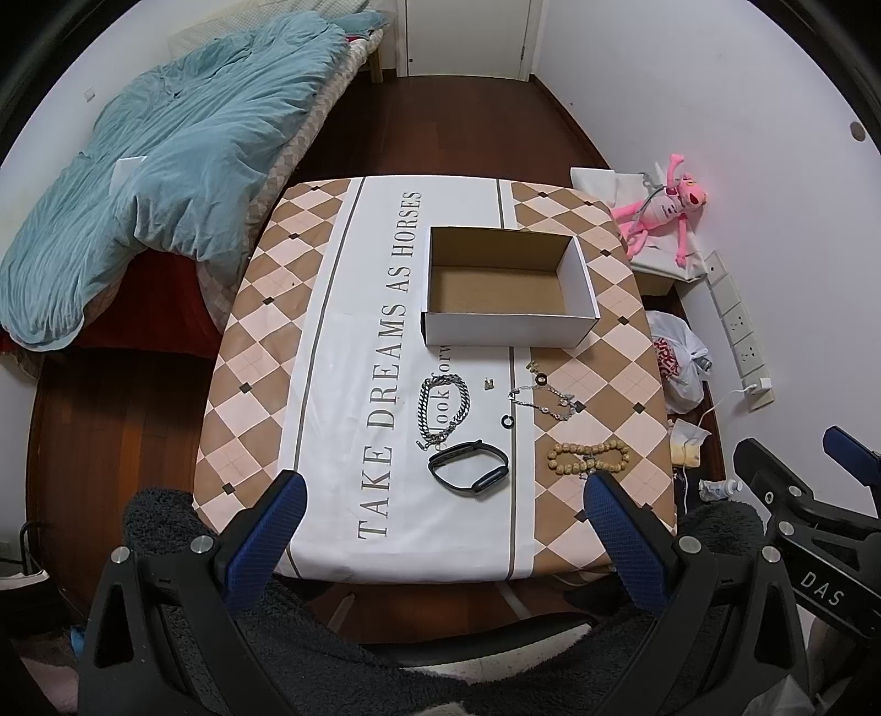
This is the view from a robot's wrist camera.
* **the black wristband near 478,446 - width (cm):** 7.1
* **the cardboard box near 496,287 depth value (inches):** 16.1
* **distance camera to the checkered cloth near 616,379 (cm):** 36.9
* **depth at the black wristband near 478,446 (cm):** 33.4
